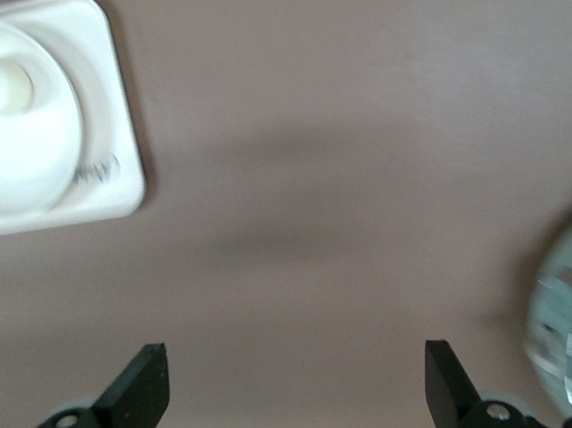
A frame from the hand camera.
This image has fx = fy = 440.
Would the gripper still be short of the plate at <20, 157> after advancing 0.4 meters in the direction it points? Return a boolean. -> False
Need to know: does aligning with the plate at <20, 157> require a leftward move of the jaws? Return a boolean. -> True
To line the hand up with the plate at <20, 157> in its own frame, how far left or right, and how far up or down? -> Left 0.308 meters; up 0.060 meters
